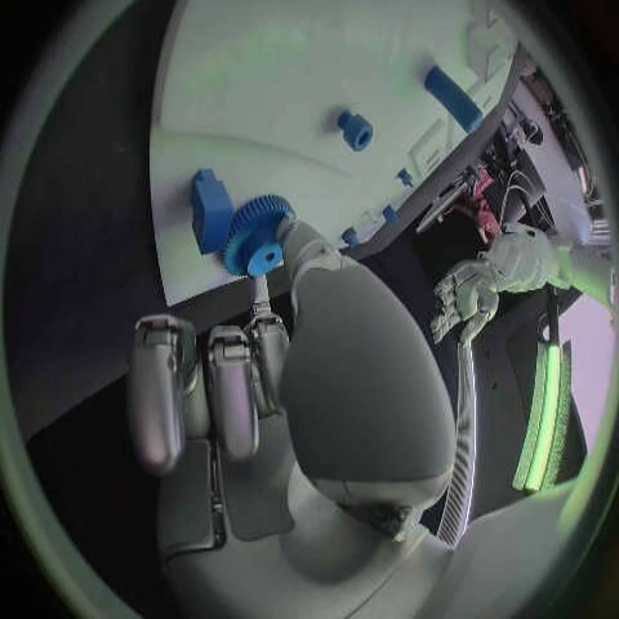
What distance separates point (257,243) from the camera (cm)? 11.3
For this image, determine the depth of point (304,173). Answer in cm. 9.7
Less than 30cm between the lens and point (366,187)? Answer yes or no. yes
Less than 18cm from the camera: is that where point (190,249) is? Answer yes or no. yes
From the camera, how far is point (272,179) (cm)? 8.8
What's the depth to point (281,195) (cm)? 10.3
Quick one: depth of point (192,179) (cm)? 6.1
